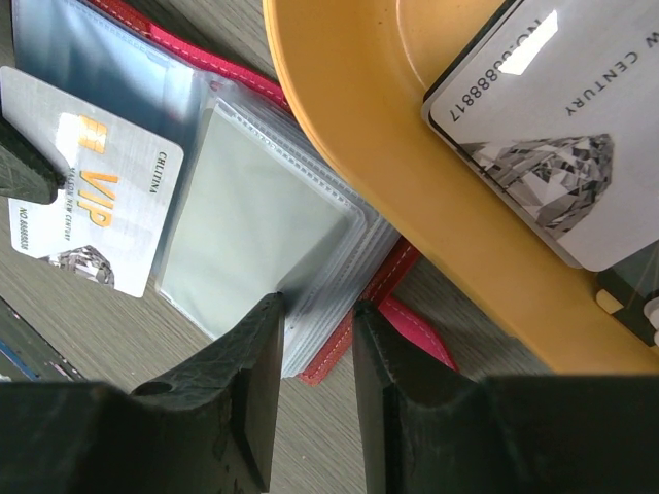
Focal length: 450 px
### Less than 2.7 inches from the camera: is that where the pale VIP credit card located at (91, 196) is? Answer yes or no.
No

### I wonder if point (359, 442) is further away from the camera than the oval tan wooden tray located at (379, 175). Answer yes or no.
Yes

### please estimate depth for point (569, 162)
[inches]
It's 3.7 inches away.

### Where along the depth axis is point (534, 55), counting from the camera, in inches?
I'd estimate 3.5 inches.

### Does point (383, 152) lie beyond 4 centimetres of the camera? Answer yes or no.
Yes

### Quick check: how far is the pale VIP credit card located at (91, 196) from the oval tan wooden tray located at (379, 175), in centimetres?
Close to 11.1 centimetres.

